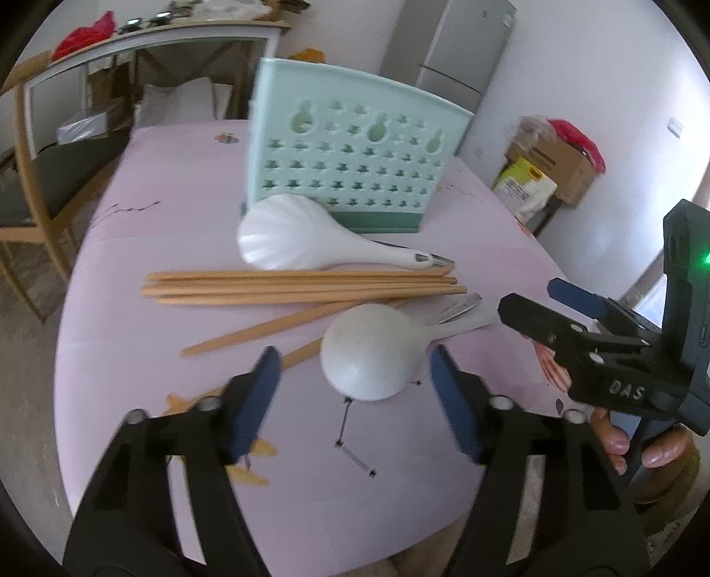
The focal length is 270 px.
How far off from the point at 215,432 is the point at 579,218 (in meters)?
1.757

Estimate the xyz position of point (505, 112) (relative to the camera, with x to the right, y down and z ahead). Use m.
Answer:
(1.068, -1.218, 1.459)

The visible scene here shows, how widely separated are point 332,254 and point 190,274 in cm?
10.3

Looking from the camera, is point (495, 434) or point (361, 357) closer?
point (495, 434)

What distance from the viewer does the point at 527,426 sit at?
6.0 centimetres

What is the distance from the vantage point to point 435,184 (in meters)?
0.246

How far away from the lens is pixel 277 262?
0.188 m

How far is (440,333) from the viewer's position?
19.0 cm

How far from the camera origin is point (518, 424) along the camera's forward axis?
6.1 cm

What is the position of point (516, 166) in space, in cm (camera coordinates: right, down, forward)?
(82.7, -60.1, 114.1)

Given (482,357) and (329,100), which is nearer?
(329,100)

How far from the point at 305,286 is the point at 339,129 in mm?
112

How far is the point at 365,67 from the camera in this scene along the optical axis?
5.335 ft

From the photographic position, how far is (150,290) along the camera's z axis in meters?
0.140

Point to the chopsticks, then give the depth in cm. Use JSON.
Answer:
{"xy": [306, 286], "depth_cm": 17.3}

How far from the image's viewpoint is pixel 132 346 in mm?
114

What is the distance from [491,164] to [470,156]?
22.7 centimetres

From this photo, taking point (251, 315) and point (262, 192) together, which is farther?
point (262, 192)
